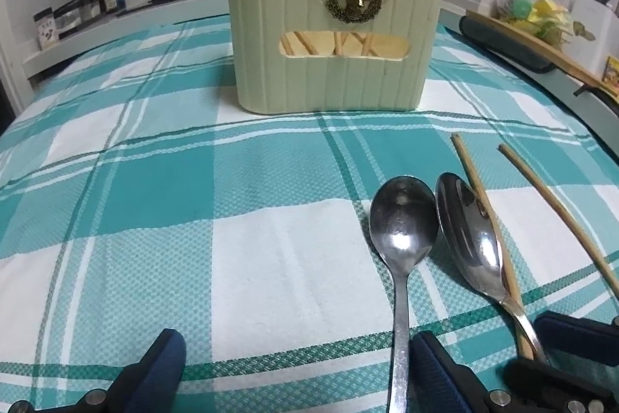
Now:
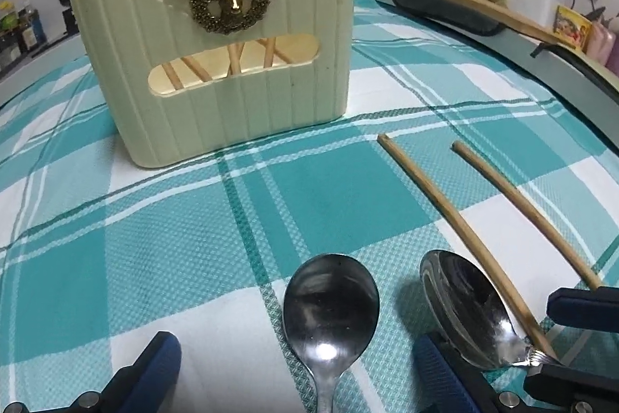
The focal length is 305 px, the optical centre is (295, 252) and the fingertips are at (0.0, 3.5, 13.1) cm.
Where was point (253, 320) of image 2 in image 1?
[346, 219]
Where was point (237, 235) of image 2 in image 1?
[336, 166]
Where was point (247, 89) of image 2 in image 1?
[351, 69]
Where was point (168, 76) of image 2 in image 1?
[283, 45]
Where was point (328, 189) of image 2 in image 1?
[405, 152]
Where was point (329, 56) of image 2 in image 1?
[415, 58]
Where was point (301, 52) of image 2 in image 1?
[391, 52]
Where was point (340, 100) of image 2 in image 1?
[416, 96]
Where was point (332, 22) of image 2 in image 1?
[421, 33]
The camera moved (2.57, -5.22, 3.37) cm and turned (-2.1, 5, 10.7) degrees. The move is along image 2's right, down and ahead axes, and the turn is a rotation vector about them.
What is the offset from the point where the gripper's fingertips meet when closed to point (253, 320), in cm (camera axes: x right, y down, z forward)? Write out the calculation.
In image 1: (346, 219)
Lens distortion: small
With the camera's turn undone = (346, 219) rotated by (2.1, -5, -10.7) degrees = (311, 202)
Shift in y = 202 - 320 = -118 px
Pixels from centre = 202 - 252 = -50 px
Depth = (focal length × move down - pixels from centre × move ahead) / shift = (305 × (-5.22) - (-50) × 3.37) / (-118) = (-1592.1 - (-168.5)) / (-118) = -1423.6 / (-118) = 12.1 cm
Right of the camera = (x - centre x) × depth / focal length = (253 - 295) × 12.1 / 305 = -1.7 cm
Down from the camera = (y - centre y) × depth / focal length = (320 - 252) × 12.1 / 305 = 2.7 cm
From the fingertips = (right, down, depth) - fingertips = (-1.7, 2.7, 12.1) - (0.0, 3.5, 13.1) = (-1.7, -0.8, -1.0) cm
Would the fingertips close on that exact spot? yes
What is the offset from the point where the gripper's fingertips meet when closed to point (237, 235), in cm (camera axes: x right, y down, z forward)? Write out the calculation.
In image 1: (336, 166)
Lens distortion: small
With the camera's turn undone = (336, 166) rotated by (2.1, -5, -10.7) degrees = (292, 151)
Shift in y = 151 - 235 = -84 px
Pixels from centre = 151 - 252 = -101 px
Depth = (focal length × move down - pixels from centre × move ahead) / shift = (305 × (-5.22) - (-101) × 3.37) / (-84) = (-1592.1 - (-340.37)) / (-84) = -1251.73 / (-84) = 14.9 cm
Right of the camera = (x - centre x) × depth / focal length = (237 - 295) × 14.9 / 305 = -2.8 cm
Down from the camera = (y - centre y) × depth / focal length = (235 - 252) × 14.9 / 305 = -0.8 cm
From the fingertips = (right, down, depth) - fingertips = (-2.8, -0.8, 14.9) - (0.0, 3.5, 13.1) = (-2.8, -4.3, 1.8) cm
Would the fingertips close on that exact spot? no
